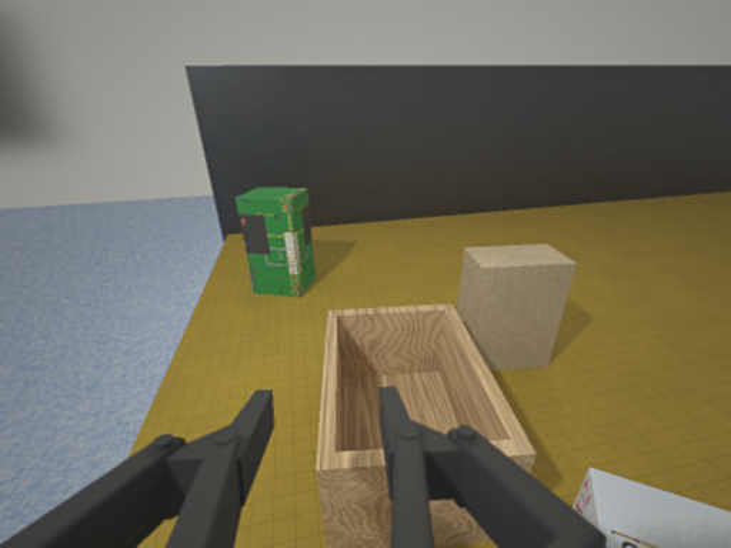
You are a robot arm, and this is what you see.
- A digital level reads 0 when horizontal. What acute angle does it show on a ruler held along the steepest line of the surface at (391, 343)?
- 90 degrees.
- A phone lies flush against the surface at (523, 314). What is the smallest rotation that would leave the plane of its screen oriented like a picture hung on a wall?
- 0 degrees.
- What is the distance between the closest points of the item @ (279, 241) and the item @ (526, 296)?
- 20.8 centimetres.
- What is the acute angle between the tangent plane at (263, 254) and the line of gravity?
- 0 degrees.
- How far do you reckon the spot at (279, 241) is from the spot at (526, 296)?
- 28.9 centimetres.
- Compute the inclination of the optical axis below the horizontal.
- 26 degrees.
